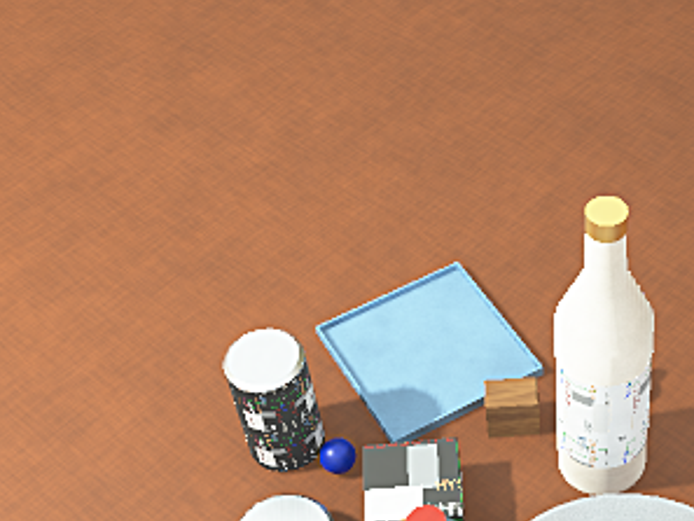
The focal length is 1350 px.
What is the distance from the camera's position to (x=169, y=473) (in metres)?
1.200

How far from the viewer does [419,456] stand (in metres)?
1.117

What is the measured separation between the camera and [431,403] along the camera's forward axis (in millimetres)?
1209

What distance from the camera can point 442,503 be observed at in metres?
1.083

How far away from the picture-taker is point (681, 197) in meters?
1.351

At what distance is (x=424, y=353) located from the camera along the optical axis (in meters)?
1.250

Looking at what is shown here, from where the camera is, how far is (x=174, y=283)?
1357 millimetres

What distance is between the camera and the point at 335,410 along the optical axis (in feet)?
4.011

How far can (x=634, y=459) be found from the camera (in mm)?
1096
